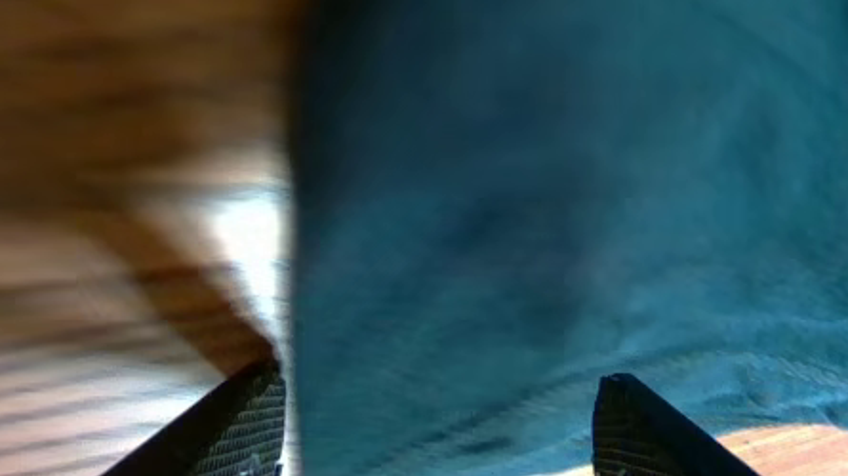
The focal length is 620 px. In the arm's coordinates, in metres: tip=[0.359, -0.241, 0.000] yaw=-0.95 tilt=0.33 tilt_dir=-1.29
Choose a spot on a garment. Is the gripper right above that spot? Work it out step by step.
Garment: at (673, 119)
Going straight down, the gripper lands at: (423, 356)
Gap right in the image ≈ 0.037 m
Gap up in the image ≈ 0.038 m
Image right, in the arm's axes = (cos(yaw), sin(yaw)) = (cos(-0.95), sin(-0.95)) = (0.582, -0.813)
Image up, in the arm's axes = (-sin(yaw), cos(yaw)) = (0.813, 0.582)
Move = gap right × image right + gap up × image up = 0.037 × (0.582, -0.813) + 0.038 × (0.813, 0.582) = (0.052, -0.008) m
Target = tip + move = (0.359, -0.241) + (0.052, -0.008) = (0.411, -0.249) m
Length of the move = √(0.052² + (-0.008)²) = 0.053 m
Lined up (within 0.02 m)? 0.053 ≥ 0.02, so no
